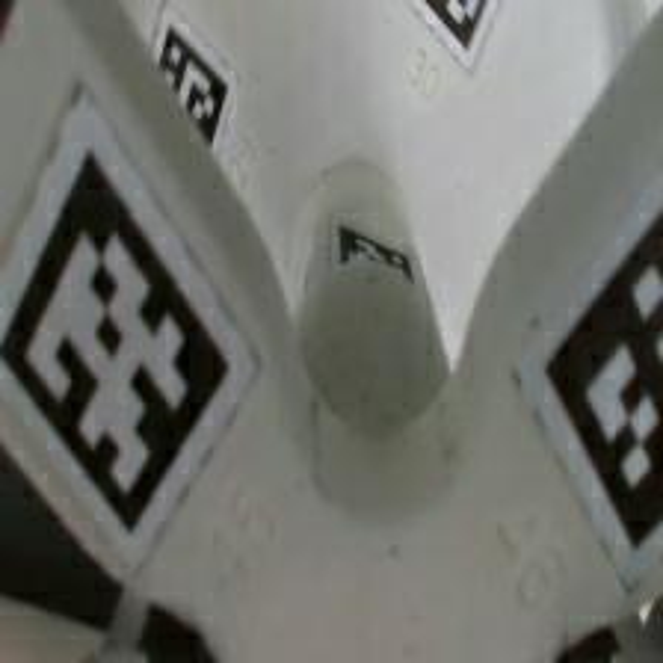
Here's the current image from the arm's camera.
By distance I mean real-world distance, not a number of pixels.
range the spot at pixel (276, 226) to the spot at pixel (451, 105):
0.06m
closer to camera (the spot at pixel (167, 599) vs the spot at pixel (368, 187)):
The spot at pixel (167, 599)
the spot at pixel (264, 84) z distance from camera:
0.15m
estimated depth of the spot at pixel (261, 51):
0.15m
3D distance between the spot at pixel (264, 84) and the spot at pixel (167, 599):
0.11m
